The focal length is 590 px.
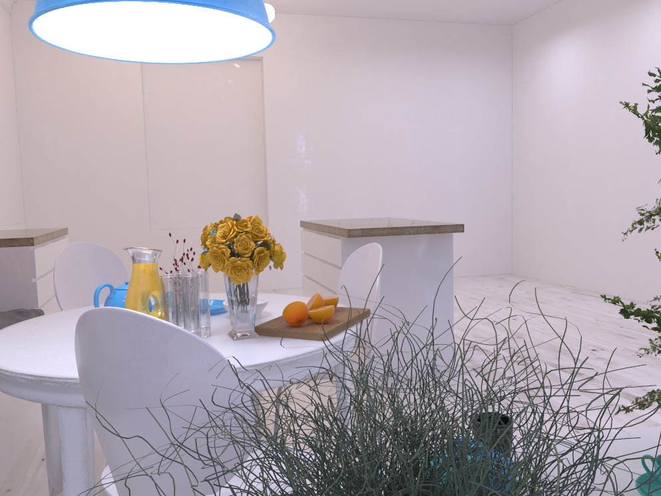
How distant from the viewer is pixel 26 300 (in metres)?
3.04

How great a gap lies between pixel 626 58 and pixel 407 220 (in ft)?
9.76

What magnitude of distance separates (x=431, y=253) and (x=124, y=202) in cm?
379

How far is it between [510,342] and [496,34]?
4.33 meters

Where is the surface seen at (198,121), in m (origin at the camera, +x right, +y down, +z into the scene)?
(-1.39, -1.33, 6.22)

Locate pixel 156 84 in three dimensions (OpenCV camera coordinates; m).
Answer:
(-1.79, -1.68, 6.08)

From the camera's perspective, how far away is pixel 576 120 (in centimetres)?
590

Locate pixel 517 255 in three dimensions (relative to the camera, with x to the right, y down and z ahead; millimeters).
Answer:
(2232, 87, 7046)

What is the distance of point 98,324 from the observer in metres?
1.03

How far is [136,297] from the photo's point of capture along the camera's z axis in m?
1.59

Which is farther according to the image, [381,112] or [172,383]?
[381,112]

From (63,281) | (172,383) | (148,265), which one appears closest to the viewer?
(172,383)

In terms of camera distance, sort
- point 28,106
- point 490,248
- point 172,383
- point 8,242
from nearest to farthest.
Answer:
1. point 172,383
2. point 8,242
3. point 28,106
4. point 490,248

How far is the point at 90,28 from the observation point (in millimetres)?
1563

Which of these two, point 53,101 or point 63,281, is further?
point 53,101

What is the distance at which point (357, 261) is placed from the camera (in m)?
2.24

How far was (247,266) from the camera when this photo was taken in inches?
61.8

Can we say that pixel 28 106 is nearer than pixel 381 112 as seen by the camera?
Yes

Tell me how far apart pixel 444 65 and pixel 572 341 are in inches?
153

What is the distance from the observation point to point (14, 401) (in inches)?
92.8

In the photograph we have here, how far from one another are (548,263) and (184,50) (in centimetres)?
559

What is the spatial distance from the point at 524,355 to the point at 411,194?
11.1ft

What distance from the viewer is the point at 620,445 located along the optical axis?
0.93 metres
